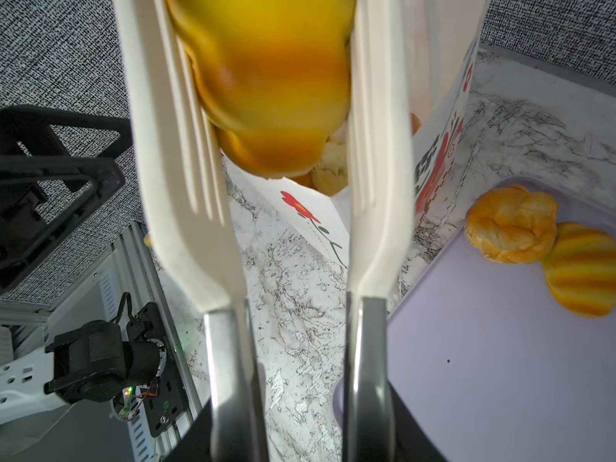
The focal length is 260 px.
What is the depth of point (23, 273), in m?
0.137
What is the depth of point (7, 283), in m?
0.132
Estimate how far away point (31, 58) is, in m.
0.380
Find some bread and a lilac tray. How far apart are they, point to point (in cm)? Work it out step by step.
Bread: pixel (511, 217), depth ≈ 28.8 cm
Lilac tray: pixel (519, 380), depth ≈ 27.5 cm
Gap in the image plane ≈ 16.3 cm
Depth gap = 28.8 - 27.5 = 1.3 cm
Distance = √(gap in the image plane² + depth gap²) = √(16.3² + 1.3²) = 16.4 cm
